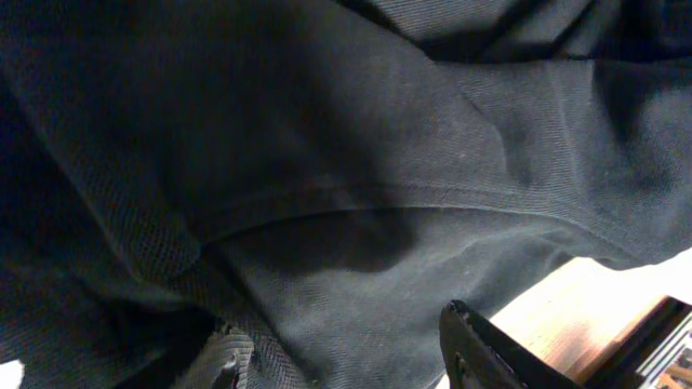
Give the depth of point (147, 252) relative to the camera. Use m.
It's 0.077 metres away.
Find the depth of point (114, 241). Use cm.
That's 7.6 centimetres.
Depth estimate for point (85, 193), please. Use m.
It's about 0.073 metres away.
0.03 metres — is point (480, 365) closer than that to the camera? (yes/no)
No
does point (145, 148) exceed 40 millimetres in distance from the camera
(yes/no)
Yes
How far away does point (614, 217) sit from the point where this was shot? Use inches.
Estimated at 5.9 inches.
